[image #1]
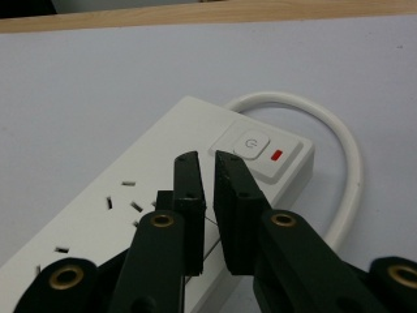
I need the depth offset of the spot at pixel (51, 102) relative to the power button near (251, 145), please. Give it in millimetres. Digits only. 109
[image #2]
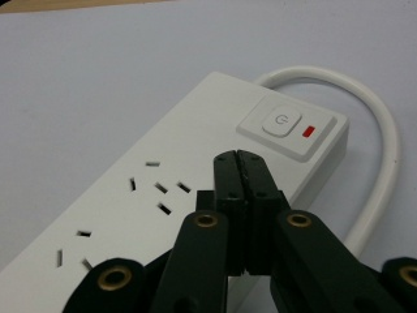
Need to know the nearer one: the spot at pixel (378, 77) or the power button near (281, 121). power button near (281, 121)
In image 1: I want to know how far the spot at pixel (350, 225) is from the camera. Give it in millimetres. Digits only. 126
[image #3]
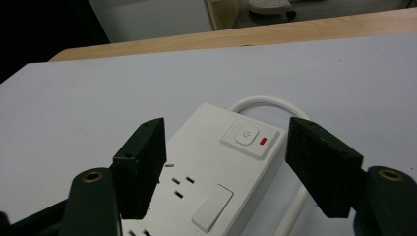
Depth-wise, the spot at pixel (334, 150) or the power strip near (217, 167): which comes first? spot at pixel (334, 150)
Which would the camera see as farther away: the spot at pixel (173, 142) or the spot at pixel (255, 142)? spot at pixel (173, 142)
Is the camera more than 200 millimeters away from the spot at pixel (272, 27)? Yes
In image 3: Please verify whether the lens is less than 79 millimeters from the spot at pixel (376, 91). No
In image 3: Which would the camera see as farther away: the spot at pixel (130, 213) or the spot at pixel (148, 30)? spot at pixel (148, 30)
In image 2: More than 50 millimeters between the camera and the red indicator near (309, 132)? Yes
